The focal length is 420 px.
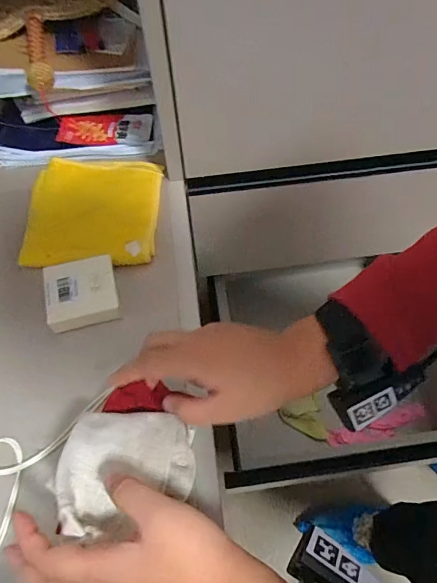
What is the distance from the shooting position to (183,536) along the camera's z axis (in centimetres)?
24.1

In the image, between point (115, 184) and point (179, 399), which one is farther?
point (115, 184)

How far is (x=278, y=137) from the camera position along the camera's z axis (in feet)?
1.624

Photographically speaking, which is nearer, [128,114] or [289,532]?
[128,114]

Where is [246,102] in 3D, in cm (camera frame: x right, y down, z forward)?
(3.1, -20.9, 46.0)

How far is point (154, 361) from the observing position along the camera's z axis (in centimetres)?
30.5

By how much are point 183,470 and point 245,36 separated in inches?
15.54

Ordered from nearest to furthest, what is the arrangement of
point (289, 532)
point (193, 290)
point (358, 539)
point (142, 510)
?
1. point (142, 510)
2. point (193, 290)
3. point (358, 539)
4. point (289, 532)

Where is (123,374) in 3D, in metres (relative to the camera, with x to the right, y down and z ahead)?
(-0.072, 0.062, 0.314)

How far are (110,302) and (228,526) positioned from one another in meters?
0.826

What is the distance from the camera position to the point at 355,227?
0.743 m

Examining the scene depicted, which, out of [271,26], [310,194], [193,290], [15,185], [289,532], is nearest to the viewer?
[271,26]

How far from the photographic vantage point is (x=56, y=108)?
1.758 ft

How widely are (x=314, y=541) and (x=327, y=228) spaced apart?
56.6 cm

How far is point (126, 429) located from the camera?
325 mm

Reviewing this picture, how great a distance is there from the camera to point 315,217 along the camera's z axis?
73.1 cm

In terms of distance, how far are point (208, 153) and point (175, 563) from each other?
0.424 m

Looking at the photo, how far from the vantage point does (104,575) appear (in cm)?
24.1

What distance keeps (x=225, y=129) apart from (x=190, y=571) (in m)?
0.431

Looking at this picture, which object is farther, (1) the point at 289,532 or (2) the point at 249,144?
(1) the point at 289,532

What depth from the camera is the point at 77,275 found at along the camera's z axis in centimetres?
43.3

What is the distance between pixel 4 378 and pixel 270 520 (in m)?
0.777

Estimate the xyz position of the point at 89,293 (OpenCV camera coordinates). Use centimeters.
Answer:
(-13.1, 0.2, 42.2)
